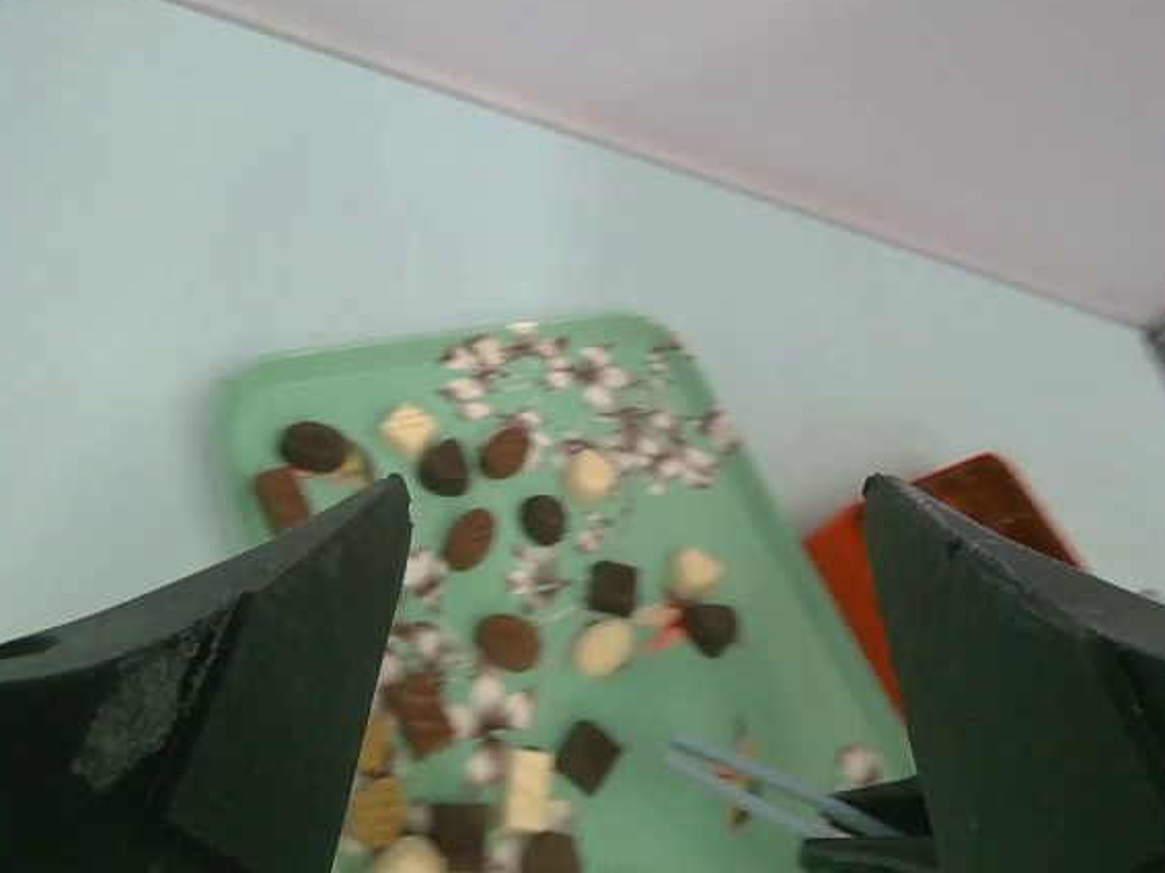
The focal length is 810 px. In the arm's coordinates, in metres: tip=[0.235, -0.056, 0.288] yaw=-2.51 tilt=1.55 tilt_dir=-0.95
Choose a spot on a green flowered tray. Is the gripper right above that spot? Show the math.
Green flowered tray: pixel (611, 385)
Going straight down, the gripper lands at: (392, 796)
Error right in the picture: about 0.098 m
Error up in the picture: about 0.266 m
Picture right, in the arm's axes = (cos(yaw), sin(yaw)) = (cos(-2.51), sin(-2.51)) = (-0.807, -0.590)
Picture up, in the arm's axes = (-sin(yaw), cos(yaw)) = (0.590, -0.807)
Move = error right * picture right + error up * picture up = 0.098 * (-0.807, -0.590) + 0.266 * (0.590, -0.807) = (0.078, -0.272) m
Goal = tip + move = (0.235, -0.056) + (0.078, -0.272) = (0.313, -0.328) m
Distance to move = sqrt(0.078^2 + (-0.272)^2) = 0.283 m
Lined up (within 0.02 m)? 0.283 >= 0.02, so no
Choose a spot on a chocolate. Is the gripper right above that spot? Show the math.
Chocolate: pixel (588, 754)
Going straight down, the gripper lands at: (392, 796)
Error right in the picture: about 0.089 m
Error up in the picture: about 0.027 m
Picture right, in the arm's axes = (cos(yaw), sin(yaw)) = (cos(-2.51), sin(-2.51)) = (-0.807, -0.590)
Picture up, in the arm's axes = (-sin(yaw), cos(yaw)) = (0.590, -0.807)
Move = error right * picture right + error up * picture up = 0.089 * (-0.807, -0.590) + 0.027 * (0.590, -0.807) = (-0.056, -0.074) m
Goal = tip + move = (0.235, -0.056) + (-0.056, -0.074) = (0.179, -0.130) m
Distance to move = sqrt((-0.056)^2 + (-0.074)^2) = 0.093 m
Lined up (within 0.02 m)? 0.093 >= 0.02, so no
